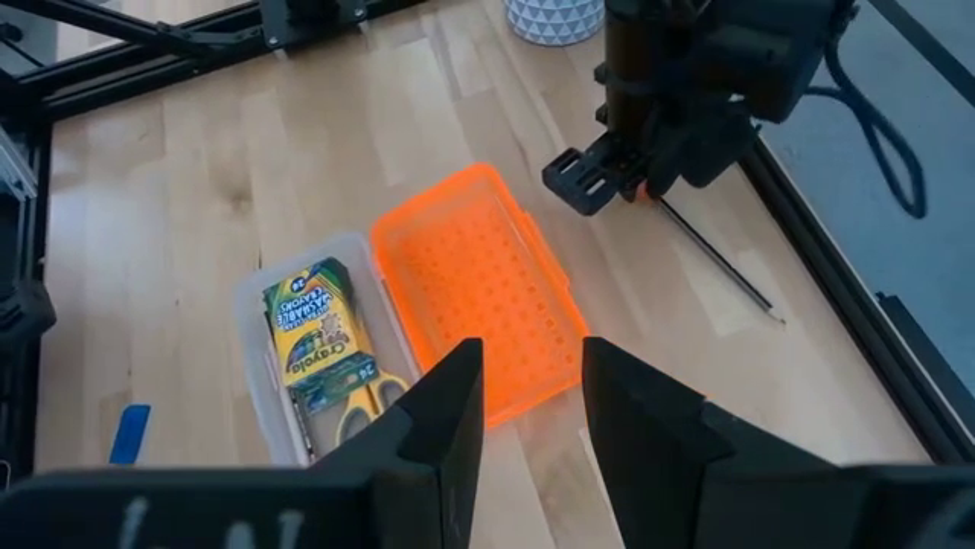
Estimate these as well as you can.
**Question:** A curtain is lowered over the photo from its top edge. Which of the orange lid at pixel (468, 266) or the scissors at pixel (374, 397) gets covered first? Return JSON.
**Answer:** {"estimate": "the orange lid"}

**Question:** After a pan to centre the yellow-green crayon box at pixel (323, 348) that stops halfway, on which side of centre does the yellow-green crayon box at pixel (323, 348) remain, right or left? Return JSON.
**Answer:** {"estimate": "left"}

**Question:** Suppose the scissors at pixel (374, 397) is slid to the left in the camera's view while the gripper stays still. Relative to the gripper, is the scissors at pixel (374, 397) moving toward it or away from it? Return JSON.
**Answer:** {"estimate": "away from it"}

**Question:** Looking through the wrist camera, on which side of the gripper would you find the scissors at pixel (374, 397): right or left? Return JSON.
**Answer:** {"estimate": "left"}

